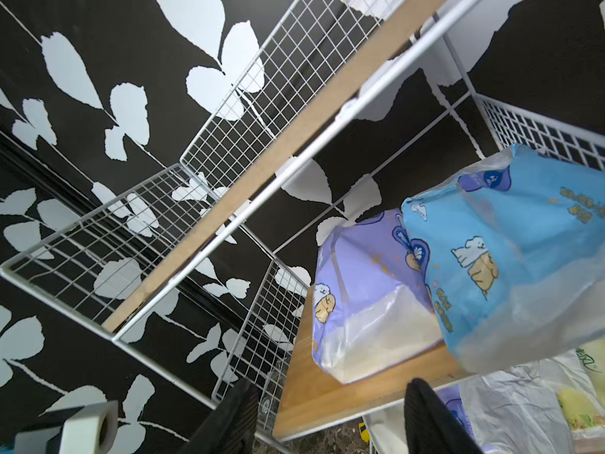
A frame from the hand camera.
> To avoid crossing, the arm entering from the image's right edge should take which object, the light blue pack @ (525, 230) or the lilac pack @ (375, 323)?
the light blue pack
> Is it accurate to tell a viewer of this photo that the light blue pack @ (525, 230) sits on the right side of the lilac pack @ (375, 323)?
yes
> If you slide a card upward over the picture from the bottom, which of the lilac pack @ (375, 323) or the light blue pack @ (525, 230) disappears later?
the light blue pack
